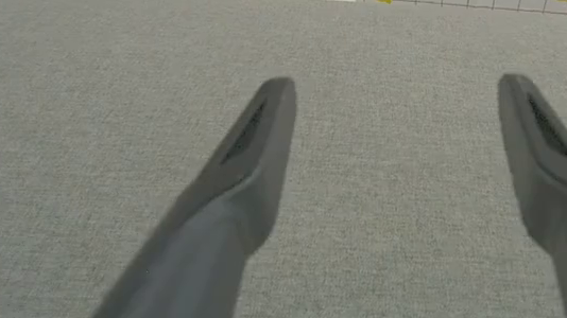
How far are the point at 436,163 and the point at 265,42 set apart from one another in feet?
0.546

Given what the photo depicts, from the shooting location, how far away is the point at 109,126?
1.033ft

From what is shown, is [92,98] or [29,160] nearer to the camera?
[29,160]

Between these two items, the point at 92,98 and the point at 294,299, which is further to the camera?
the point at 92,98

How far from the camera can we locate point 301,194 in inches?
10.59

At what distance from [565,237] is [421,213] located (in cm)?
18.0

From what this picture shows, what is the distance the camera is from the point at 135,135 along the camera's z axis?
30.9 cm

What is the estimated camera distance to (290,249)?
24.7 cm

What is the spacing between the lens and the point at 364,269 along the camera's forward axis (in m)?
0.237

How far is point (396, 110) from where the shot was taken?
1.010 feet

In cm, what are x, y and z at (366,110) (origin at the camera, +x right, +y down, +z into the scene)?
(4.9, -2.9, 31.0)

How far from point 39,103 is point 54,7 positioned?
147 mm

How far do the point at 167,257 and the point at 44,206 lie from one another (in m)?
0.222

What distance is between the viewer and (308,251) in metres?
0.245

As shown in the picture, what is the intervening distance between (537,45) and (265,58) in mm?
205

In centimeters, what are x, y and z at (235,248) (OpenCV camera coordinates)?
(-0.7, 1.3, 8.6)

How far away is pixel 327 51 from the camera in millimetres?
365

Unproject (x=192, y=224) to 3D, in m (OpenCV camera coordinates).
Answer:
(-0.013, 0.009, 0.081)

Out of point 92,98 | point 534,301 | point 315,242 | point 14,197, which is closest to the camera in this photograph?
point 534,301

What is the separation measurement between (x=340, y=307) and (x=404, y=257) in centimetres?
3.7

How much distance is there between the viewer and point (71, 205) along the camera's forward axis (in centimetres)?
27.5

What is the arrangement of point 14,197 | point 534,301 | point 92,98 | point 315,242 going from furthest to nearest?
point 92,98 → point 14,197 → point 315,242 → point 534,301
